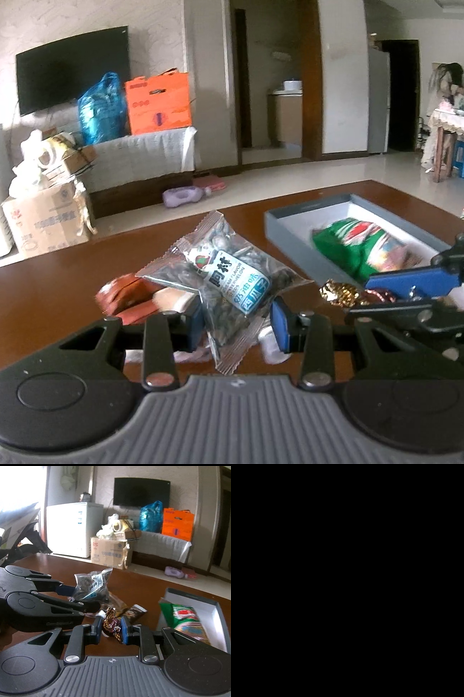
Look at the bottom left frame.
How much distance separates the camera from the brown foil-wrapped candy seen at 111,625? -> 12.6 cm
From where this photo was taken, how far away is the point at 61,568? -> 53.3 cm
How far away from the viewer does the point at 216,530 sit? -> 154.0 cm
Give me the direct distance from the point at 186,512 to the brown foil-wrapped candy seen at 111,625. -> 176.3 cm
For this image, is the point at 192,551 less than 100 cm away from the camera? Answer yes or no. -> No
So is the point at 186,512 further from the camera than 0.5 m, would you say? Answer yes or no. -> Yes
